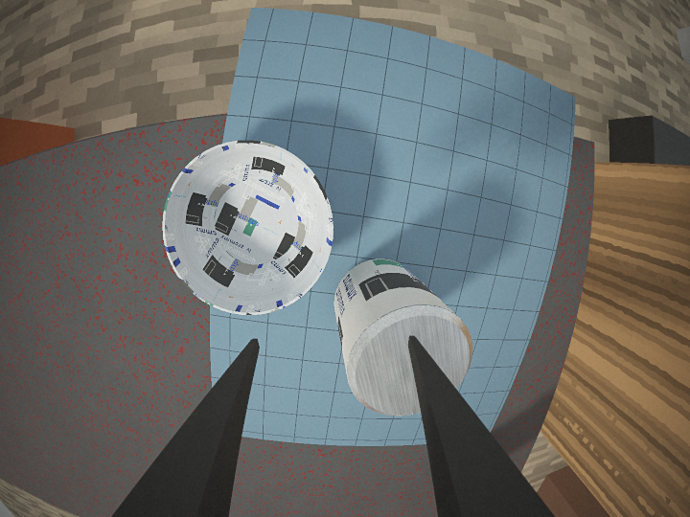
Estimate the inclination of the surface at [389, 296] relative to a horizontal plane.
90°
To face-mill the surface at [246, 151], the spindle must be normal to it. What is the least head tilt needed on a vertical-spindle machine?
68°
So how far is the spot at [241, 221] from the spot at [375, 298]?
12.4 centimeters
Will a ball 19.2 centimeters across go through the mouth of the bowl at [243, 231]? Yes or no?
no
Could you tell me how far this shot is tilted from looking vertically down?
15°
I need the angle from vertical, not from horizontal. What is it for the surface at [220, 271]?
32°
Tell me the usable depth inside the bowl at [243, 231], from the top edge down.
4.5 centimeters
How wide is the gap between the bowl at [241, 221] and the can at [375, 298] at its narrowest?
2.4 centimeters
